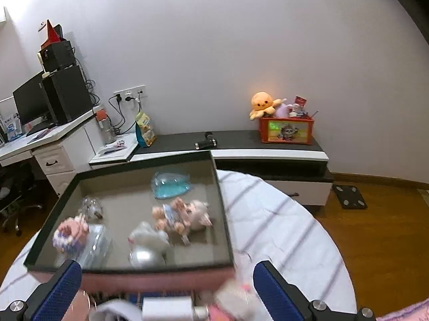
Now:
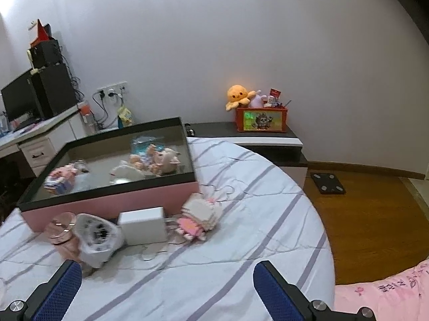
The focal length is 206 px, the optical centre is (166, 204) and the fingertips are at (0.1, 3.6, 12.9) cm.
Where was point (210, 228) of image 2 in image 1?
[242, 318]
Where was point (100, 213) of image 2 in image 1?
[118, 287]
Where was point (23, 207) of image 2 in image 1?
[30, 267]
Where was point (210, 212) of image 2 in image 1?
[246, 307]
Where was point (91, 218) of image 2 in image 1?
[109, 310]
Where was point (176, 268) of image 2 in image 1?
out of view
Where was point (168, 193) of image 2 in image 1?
[198, 278]
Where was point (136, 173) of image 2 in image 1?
[159, 242]
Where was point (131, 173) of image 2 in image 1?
[153, 241]
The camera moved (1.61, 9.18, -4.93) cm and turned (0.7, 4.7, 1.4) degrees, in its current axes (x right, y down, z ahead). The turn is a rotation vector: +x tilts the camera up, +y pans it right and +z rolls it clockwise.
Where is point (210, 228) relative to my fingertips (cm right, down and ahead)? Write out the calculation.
Match in image 1: (242, 318)
Lens distortion: too large to triangulate
Estimated depth ≈ 23.2 cm
Right of the camera ≈ 5.1 cm
Down from the camera ≈ 2.8 cm
From the fingertips = (right, down, depth) - fingertips = (5.1, 2.8, 23.2) - (0.1, 3.6, 12.9) = (5.0, -0.8, 10.3) cm
Between the fingers? no
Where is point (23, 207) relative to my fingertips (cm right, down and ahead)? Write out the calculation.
Match in image 1: (30, 267)
Lens distortion: too large to triangulate
Estimated depth ≈ 26.6 cm
Right of the camera ≈ -22.2 cm
Down from the camera ≈ 0.4 cm
From the fingertips = (right, down, depth) - fingertips = (-22.2, 0.4, 26.6) - (0.1, 3.6, 12.9) = (-22.3, -3.2, 13.7) cm
Between the fingers? no
